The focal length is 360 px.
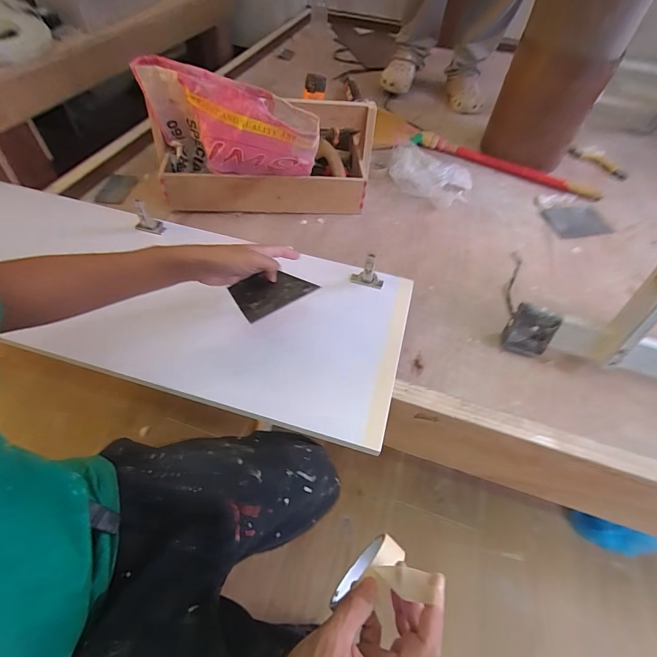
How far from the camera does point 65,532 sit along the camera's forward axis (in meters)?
0.387

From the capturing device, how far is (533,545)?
785mm

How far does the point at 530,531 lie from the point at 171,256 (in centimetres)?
90.7

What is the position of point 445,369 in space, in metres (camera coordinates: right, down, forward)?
(0.213, 0.075, 0.650)

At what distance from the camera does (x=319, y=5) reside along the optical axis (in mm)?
1355

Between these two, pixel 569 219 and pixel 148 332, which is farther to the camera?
pixel 569 219

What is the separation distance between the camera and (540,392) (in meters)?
0.623

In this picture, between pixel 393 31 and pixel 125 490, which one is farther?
pixel 393 31

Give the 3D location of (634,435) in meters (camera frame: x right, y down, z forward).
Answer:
(0.502, 0.176, 0.589)

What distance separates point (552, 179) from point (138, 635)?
124.7 cm

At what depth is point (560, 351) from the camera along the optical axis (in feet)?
2.163

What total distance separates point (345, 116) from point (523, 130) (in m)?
0.558

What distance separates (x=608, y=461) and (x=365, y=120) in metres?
0.794

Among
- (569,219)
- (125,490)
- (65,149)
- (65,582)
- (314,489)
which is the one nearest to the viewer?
(65,582)

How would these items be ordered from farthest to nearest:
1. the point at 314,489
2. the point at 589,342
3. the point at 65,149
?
the point at 65,149 → the point at 589,342 → the point at 314,489

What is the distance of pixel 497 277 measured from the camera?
2.589 ft

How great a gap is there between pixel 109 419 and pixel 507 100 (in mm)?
1364

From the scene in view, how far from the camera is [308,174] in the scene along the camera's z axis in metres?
0.785

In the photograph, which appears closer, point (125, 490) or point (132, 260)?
point (132, 260)

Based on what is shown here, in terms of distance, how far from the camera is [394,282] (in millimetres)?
680

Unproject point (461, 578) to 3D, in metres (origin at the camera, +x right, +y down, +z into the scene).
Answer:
(0.285, 0.537, 0.771)

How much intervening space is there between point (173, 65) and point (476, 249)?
2.308 feet

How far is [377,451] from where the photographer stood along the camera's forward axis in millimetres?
494
